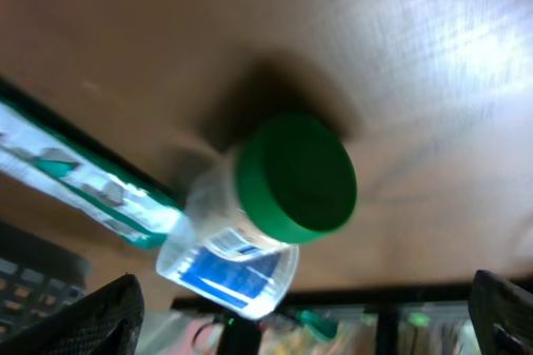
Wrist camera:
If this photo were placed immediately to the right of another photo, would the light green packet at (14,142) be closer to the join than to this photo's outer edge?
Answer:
Yes.
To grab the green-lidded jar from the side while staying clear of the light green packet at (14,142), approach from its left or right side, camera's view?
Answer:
Right.
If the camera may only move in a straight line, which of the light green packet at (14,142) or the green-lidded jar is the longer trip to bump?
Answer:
The light green packet.
